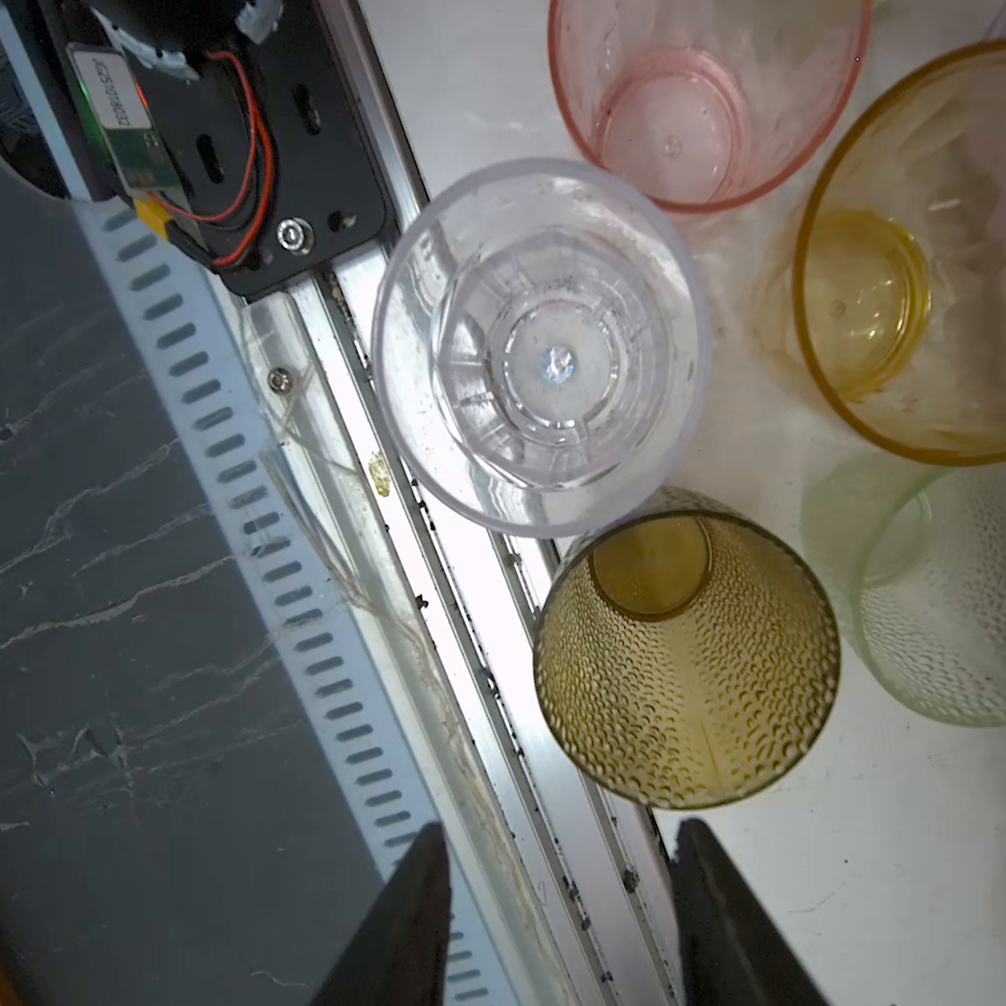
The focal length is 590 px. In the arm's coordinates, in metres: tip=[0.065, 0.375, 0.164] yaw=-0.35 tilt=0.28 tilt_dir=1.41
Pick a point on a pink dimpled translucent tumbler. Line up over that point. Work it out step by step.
Pink dimpled translucent tumbler: pixel (705, 92)
Spot straight below the gripper: (584, 582)
Gap right in the picture: about 0.041 m
Gap up in the picture: about 0.168 m
Picture right, in the arm's axes = (cos(yaw), sin(yaw)) = (cos(-0.35), sin(-0.35)) = (0.939, -0.343)
Picture up, in the arm's axes = (-sin(yaw), cos(yaw)) = (0.343, 0.939)
Move = gap right * picture right + gap up * picture up = 0.041 * (0.939, -0.343) + 0.168 * (0.343, 0.939) = (0.096, 0.144) m
New position = tip + move = (0.065, 0.375) + (0.096, 0.144) = (0.161, 0.519) m
Length of the move = sqrt(0.096^2 + 0.144^2) = 0.173 m
Lined up already (within 0.02 m)? 0.173 >= 0.02, so no
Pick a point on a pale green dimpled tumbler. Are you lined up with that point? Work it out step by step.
Pale green dimpled tumbler: pixel (978, 571)
Spot straight below the gripper: (584, 582)
Gap right in the picture: about 0.138 m
Gap up in the picture: about 0.014 m
Picture right, in the arm's axes = (cos(yaw), sin(yaw)) = (cos(-0.35), sin(-0.35)) = (0.939, -0.343)
Picture up, in the arm's axes = (-sin(yaw), cos(yaw)) = (0.343, 0.939)
Move = gap right * picture right + gap up * picture up = 0.138 * (0.939, -0.343) + 0.014 * (0.343, 0.939) = (0.134, -0.034) m
New position = tip + move = (0.065, 0.375) + (0.134, -0.034) = (0.199, 0.341) m
Length of the move = sqrt(0.134^2 + (-0.034)^2) = 0.138 m
Lined up (within 0.02 m)? 0.138 >= 0.02, so no
